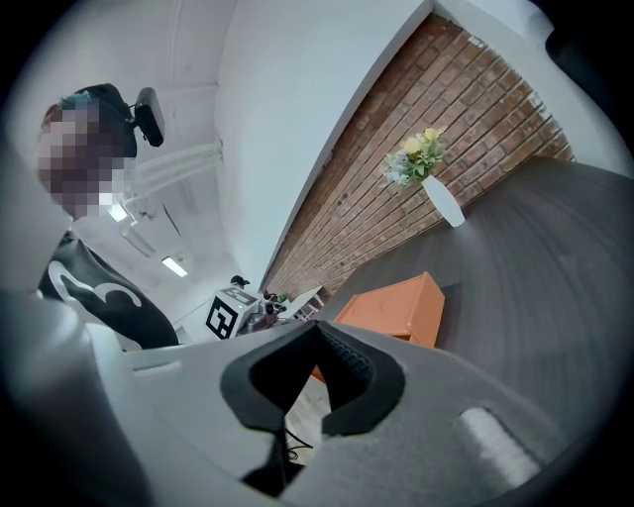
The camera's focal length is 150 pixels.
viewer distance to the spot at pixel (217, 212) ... 269.5 centimeters
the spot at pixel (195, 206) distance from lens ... 218.3 centimeters
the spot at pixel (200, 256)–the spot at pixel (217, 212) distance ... 172.8 centimeters
